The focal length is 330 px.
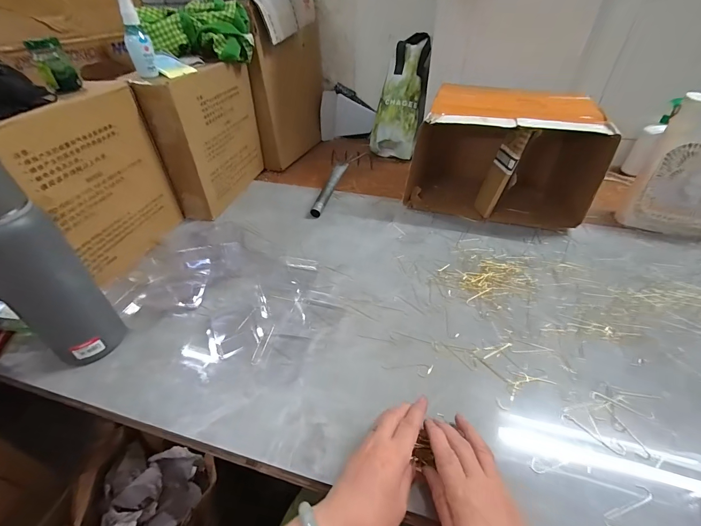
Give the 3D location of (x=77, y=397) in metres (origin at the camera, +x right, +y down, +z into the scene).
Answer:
(-0.347, 0.171, 0.420)

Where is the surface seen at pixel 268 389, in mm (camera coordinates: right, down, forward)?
(-105, 162, 425)

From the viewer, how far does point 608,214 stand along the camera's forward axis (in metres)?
0.780

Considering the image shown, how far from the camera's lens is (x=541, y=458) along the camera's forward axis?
0.359 m

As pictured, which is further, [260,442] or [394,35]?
[394,35]

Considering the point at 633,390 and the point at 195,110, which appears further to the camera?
the point at 195,110

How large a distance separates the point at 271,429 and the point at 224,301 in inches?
9.37

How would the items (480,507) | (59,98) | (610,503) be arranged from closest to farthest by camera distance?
(480,507)
(610,503)
(59,98)

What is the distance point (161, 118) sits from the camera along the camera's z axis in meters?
0.600

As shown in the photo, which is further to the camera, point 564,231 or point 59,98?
point 564,231

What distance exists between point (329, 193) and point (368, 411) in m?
0.513

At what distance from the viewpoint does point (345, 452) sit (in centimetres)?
35.9

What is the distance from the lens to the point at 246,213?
0.713 m

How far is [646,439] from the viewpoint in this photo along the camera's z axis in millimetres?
374

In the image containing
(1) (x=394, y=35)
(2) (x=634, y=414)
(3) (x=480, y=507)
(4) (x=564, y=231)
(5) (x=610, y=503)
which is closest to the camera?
(3) (x=480, y=507)

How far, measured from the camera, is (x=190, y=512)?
57.4cm

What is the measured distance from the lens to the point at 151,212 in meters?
0.639

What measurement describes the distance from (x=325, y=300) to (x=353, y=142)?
79.5 centimetres

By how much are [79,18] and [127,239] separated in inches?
18.18

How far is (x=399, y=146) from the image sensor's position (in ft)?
3.188

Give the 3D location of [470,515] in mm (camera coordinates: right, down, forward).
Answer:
(102, 215, 281)

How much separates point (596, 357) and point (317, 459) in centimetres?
38.7

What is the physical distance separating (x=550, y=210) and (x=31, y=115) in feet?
3.018
